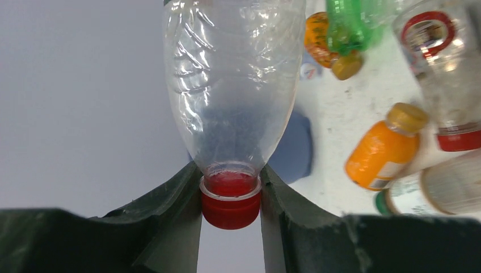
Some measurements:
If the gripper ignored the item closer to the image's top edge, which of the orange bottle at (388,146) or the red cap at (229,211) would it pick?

the red cap

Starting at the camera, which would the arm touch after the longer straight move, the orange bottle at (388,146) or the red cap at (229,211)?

the orange bottle

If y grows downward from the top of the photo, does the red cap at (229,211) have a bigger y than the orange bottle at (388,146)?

yes

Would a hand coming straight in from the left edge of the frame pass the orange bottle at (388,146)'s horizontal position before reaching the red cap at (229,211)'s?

no

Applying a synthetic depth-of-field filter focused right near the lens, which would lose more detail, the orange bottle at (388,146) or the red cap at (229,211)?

the orange bottle

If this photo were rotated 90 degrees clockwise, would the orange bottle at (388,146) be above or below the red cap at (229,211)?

below

